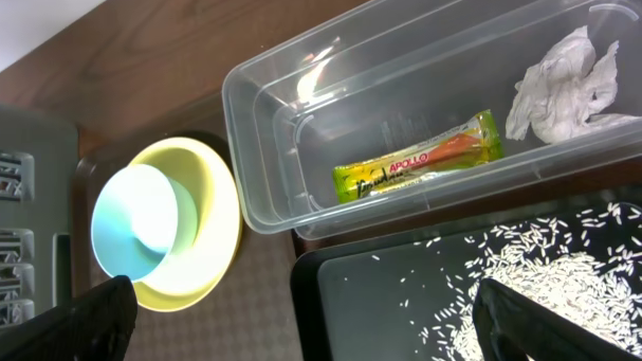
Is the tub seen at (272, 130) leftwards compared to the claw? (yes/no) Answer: Yes
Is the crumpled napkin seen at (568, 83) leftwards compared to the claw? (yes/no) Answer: No
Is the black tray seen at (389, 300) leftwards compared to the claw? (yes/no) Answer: No
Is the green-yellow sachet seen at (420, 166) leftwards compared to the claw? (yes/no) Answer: No
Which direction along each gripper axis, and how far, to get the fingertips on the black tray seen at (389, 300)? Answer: Measured from the fingertips in gripper coordinates, the black tray seen at (389, 300) lies 7.4 cm right, 13.9 cm down and 15.0 cm forward.
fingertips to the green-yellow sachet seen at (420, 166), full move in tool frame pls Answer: The gripper should go 9.7 cm right, 3.5 cm down and 19.1 cm forward.
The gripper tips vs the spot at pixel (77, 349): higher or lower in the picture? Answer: In the picture, the gripper tips appear higher than the spot at pixel (77, 349).
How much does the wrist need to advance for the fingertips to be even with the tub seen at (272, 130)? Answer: The tub seen at (272, 130): 23.4 cm.
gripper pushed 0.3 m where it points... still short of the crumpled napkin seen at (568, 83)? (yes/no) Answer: No
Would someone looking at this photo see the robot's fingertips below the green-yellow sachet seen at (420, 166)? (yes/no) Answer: Yes.
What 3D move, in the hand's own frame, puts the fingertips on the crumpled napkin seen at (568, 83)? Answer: Using the gripper's own axes, the move from the fingertips to the crumpled napkin seen at (568, 83) is 19.3 cm right, 3.4 cm up and 18.4 cm forward.
